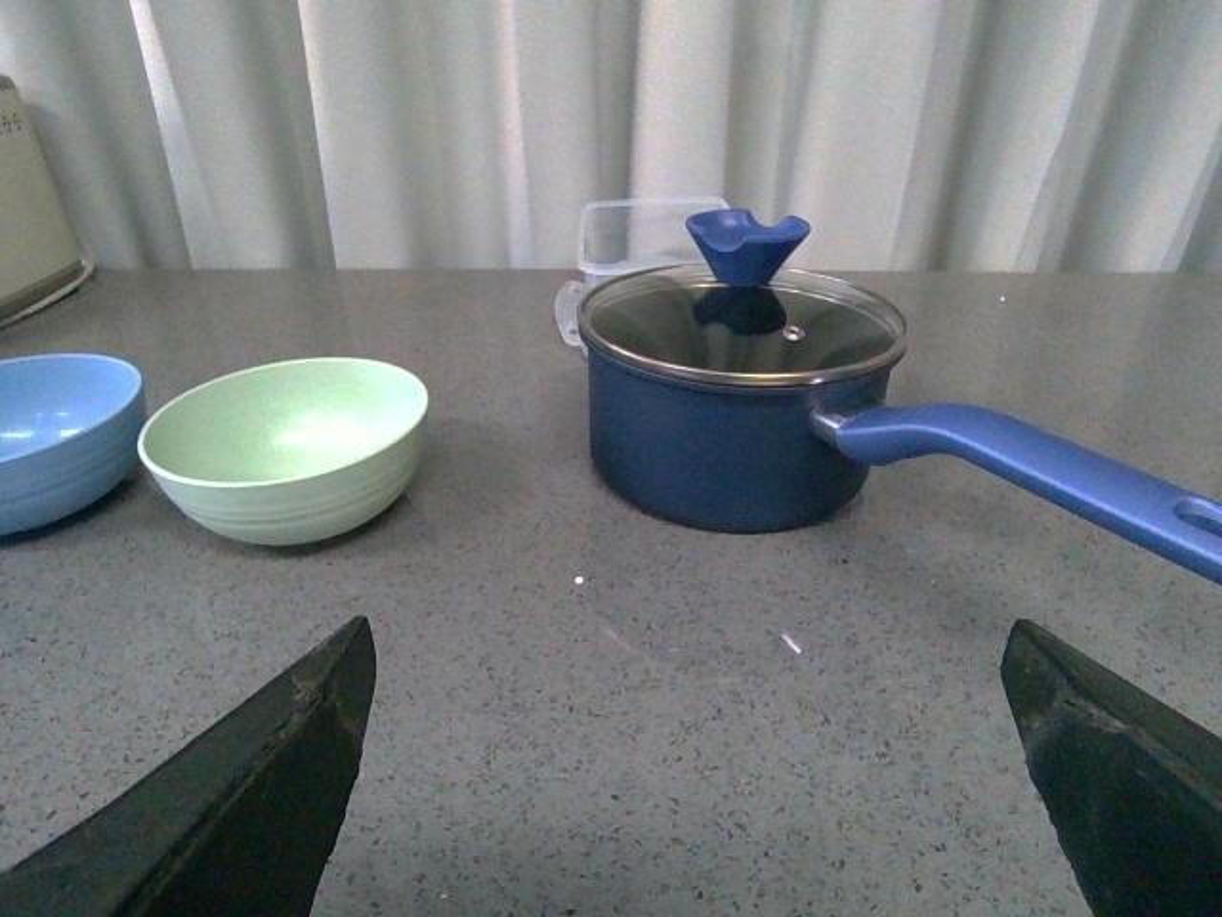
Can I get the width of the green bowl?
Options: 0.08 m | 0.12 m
0.12 m
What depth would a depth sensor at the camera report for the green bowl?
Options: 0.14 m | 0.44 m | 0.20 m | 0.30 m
0.44 m
